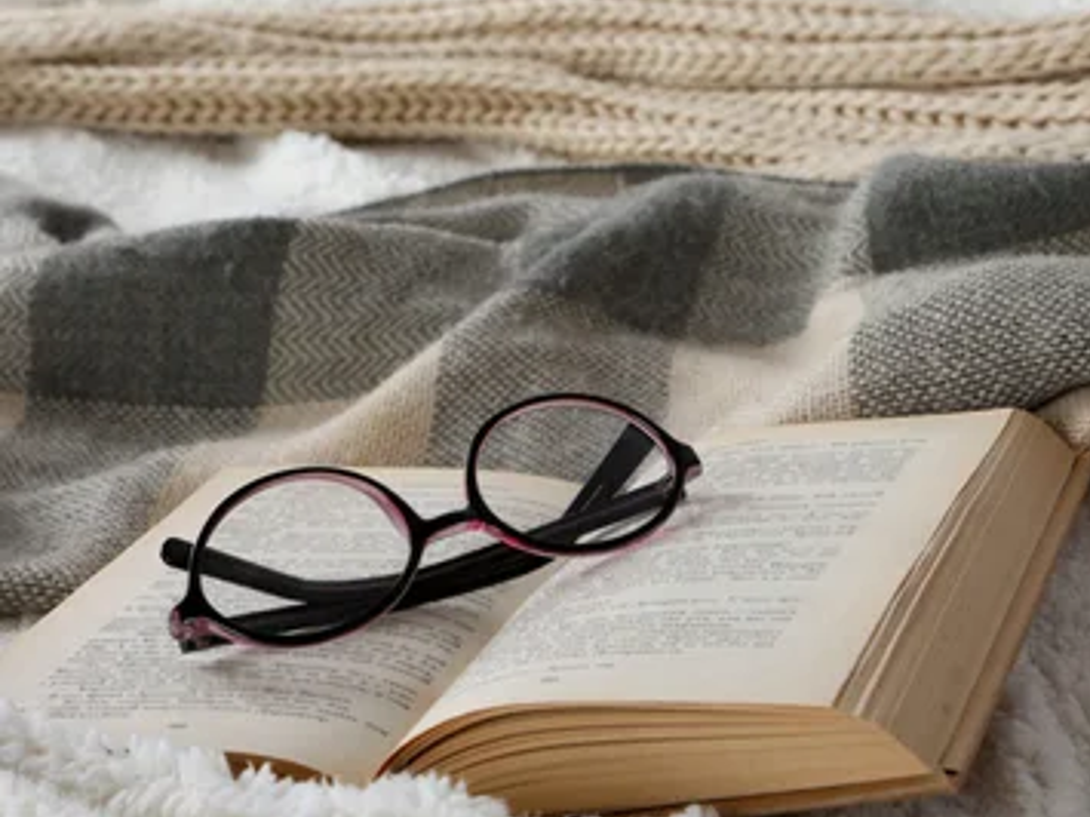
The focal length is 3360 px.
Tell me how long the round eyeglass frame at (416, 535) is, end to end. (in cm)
Measured along its longest side, the round eyeglass frame at (416, 535) is about 13.8 cm.
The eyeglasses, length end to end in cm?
Measured end to end, the eyeglasses is approximately 14.2 cm.
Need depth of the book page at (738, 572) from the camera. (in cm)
In this image, the depth of the book page at (738, 572) is roughly 79.9 cm.
